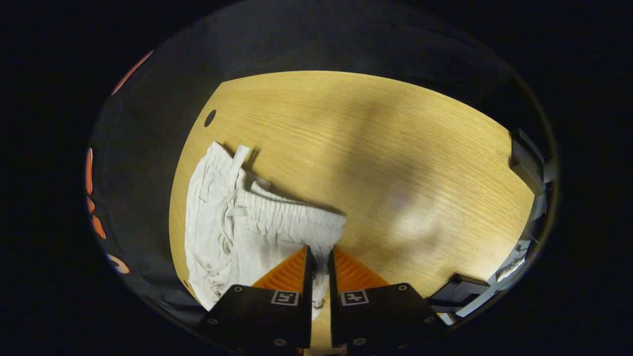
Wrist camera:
1. Can you tell me whether point (211, 148) or point (414, 203) is closer to the camera?
point (414, 203)
2. Can you tell me whether point (276, 210) or point (419, 260) is closer to the camera?
point (419, 260)
3. What is the depth value of point (328, 123)? [cm] No need to be exact.
roughly 16 centimetres
